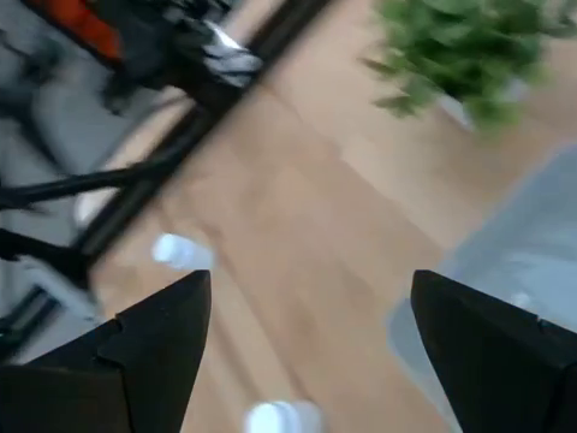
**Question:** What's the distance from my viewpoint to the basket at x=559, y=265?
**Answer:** about 12.3 inches

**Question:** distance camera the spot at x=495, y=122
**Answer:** about 11.4 inches

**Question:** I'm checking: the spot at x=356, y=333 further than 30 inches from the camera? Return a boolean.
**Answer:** false

